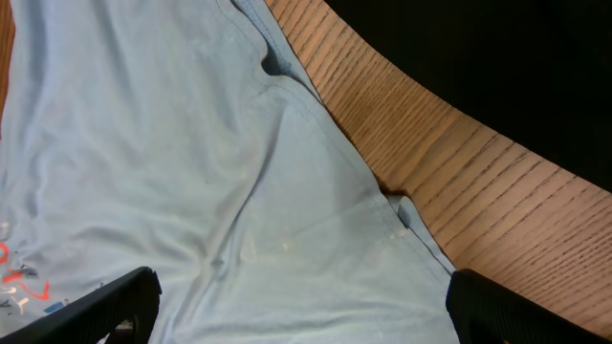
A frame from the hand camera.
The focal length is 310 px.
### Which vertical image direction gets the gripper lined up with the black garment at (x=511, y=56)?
up

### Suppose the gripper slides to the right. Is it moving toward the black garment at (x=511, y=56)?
yes

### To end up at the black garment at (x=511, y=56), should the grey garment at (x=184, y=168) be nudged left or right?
right

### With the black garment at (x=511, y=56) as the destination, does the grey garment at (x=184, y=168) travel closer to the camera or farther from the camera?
closer

